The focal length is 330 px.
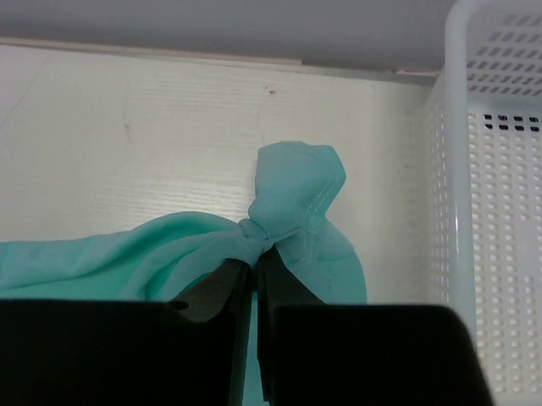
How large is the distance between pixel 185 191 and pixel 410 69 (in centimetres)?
24.6

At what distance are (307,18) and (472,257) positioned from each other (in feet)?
0.702

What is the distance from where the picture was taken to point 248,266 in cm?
10.9

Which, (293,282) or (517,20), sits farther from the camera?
(517,20)

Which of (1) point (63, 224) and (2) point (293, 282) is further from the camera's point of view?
(1) point (63, 224)

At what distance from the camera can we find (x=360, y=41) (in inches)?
11.43

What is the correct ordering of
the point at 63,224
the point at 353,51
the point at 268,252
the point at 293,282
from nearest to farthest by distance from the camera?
the point at 293,282 < the point at 268,252 < the point at 63,224 < the point at 353,51

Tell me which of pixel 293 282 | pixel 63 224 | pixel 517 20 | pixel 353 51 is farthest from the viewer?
pixel 353 51

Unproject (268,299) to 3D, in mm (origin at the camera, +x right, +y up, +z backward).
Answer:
(-1, -22, -79)

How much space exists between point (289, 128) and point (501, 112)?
0.209 meters

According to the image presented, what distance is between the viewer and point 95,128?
0.946ft

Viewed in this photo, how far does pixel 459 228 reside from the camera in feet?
0.635

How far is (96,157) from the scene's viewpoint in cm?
28.6

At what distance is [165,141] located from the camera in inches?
11.48

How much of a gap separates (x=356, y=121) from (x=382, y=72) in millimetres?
59

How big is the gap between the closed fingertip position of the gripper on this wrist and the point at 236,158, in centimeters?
15.9

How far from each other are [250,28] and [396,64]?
14.8 centimetres

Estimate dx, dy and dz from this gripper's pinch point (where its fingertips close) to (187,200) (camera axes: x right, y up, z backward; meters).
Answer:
(-0.066, 0.024, -0.138)

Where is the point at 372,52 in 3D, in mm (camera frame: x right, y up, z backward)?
(94, 145, -308)

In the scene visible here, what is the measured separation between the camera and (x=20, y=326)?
32 millimetres

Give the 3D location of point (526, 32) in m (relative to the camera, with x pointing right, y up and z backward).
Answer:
(0.186, 0.128, -0.240)

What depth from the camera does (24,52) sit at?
0.957 ft

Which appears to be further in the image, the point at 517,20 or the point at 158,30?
the point at 158,30

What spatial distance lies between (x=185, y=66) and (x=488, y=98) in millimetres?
286

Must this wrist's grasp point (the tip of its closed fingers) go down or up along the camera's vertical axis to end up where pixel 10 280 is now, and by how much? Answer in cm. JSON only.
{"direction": "down", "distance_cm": 3.7}

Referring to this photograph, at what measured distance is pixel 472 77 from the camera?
0.285 metres

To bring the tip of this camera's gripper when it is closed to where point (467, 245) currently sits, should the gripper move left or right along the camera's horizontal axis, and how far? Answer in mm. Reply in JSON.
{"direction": "right", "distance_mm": 122}
